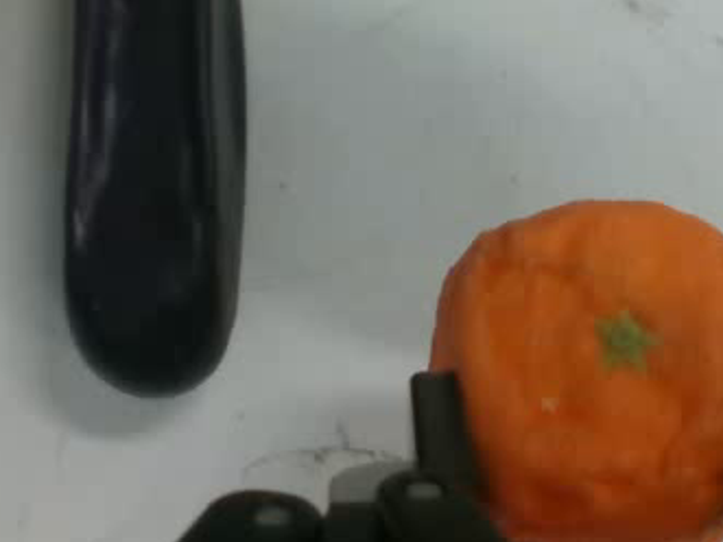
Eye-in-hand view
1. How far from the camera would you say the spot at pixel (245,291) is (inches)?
Approximately 12 inches.
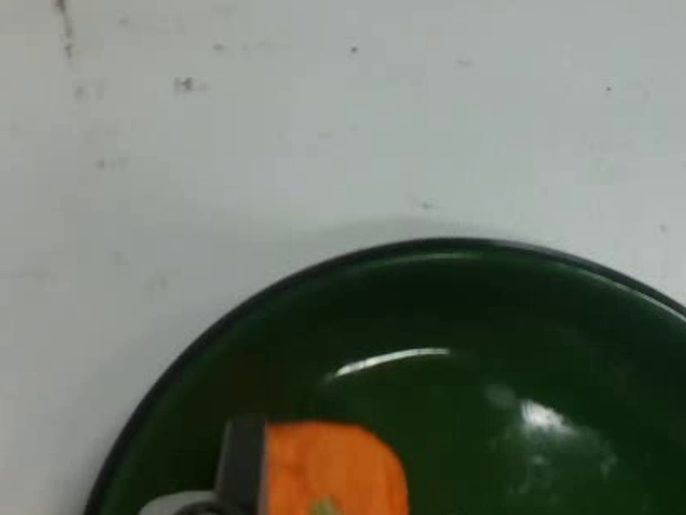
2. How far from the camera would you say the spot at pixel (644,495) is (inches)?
Approximately 12 inches.
